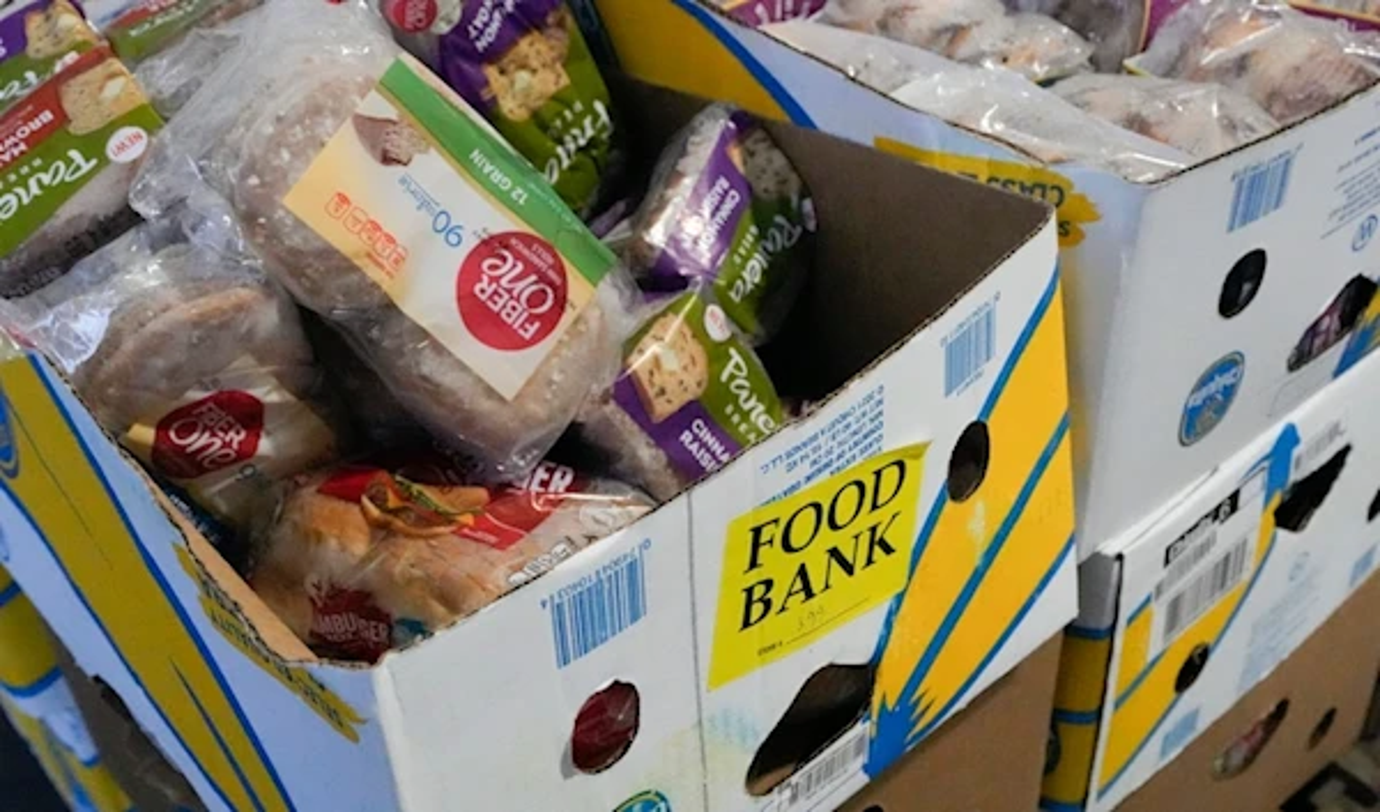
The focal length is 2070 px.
Please compute the straight-line distance between the red product label at (511,290) and the white bread package at (422,548).
Looks like 13.9 cm.
How far away from the viewer does the red product label at (511,290) sit?
Around 105.8 cm.
To grasp the red product label at (511,290), what opening width is needed?
6.0 cm wide.
From this vantage point, how far off is the box handle hole at (606,728)?
Close to 100.2 cm.
How long do you think the blue circular logo on box at (1213,399) is?
close to 6.6 cm
I want to know how far the yellow label with text at (815,562) is from the camera.
It's about 104.5 cm away.
